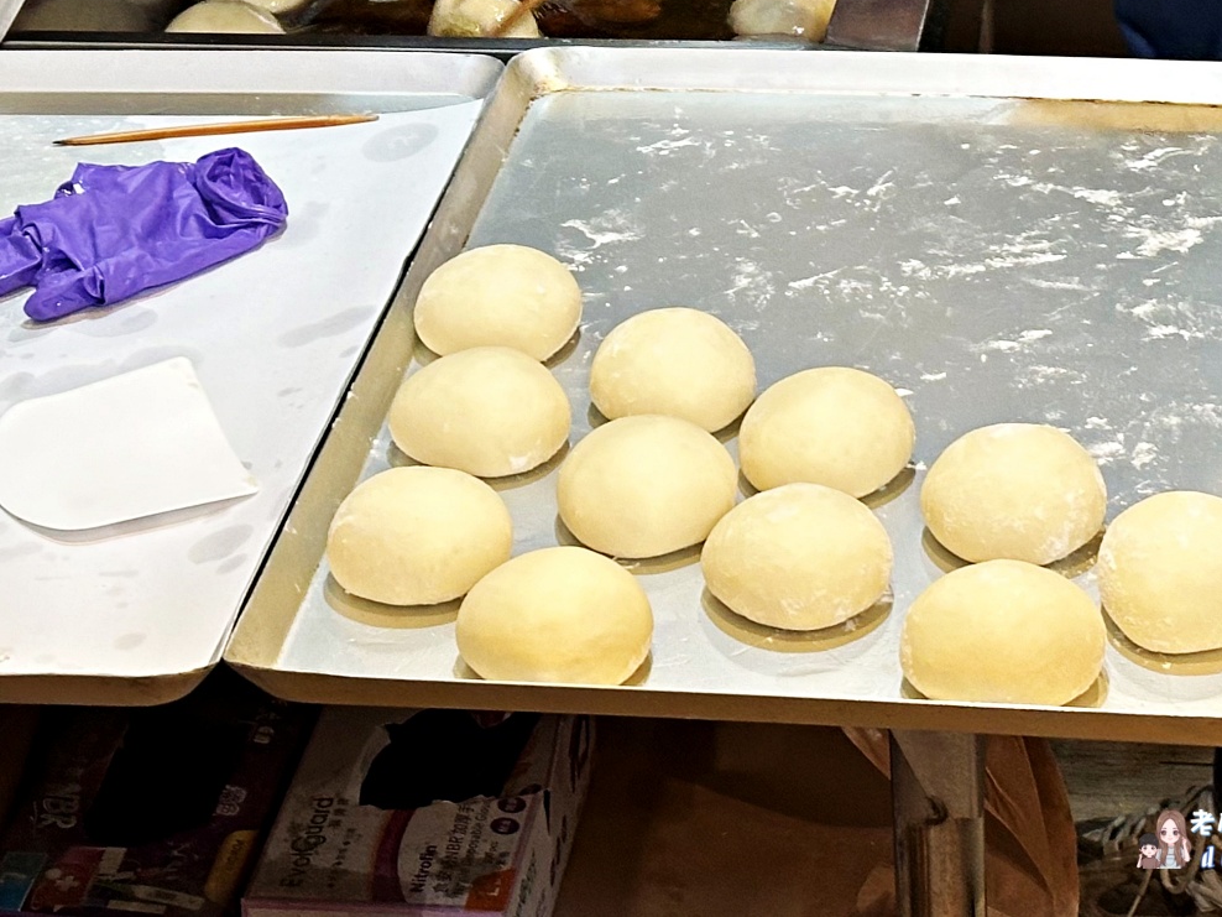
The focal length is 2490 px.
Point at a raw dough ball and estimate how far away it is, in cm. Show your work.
Position in the image: (1002, 636)
Edges: (903, 635), (1106, 636)
Size in pixels = sqrt((1106 - 903)**2 + (636 - 635)**2) = 203 px
Actual size ~ 10.5 cm
Depth = focal length * actual size / size in pixels = 2490 * 10.5 / 203 = 128.8 cm
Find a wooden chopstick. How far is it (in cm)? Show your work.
Position in the image: (215, 130)
Edges: (52, 142), (376, 115)
Size in pixels = sqrt((376 - 52)**2 + (142 - 115)**2) = 325 px
Actual size ~ 21.8 cm
Depth = focal length * actual size / size in pixels = 2490 * 21.8 / 325 = 167.0 cm
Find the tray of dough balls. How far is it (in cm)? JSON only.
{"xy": [836, 405], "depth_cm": 138.4}
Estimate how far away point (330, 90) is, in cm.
170.4
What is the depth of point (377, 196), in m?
1.599
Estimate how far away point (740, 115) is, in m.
1.664
